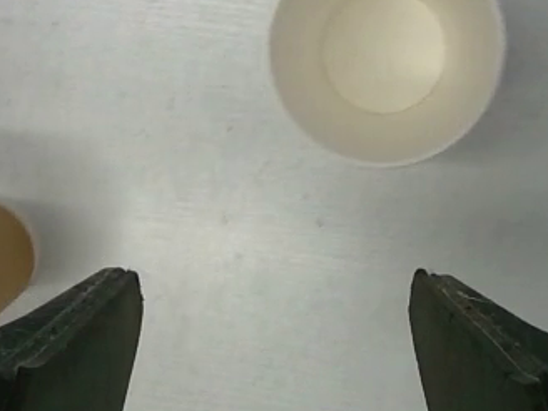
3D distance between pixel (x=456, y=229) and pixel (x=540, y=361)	27 centimeters
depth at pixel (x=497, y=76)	23 centimeters
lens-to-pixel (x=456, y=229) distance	35 centimeters
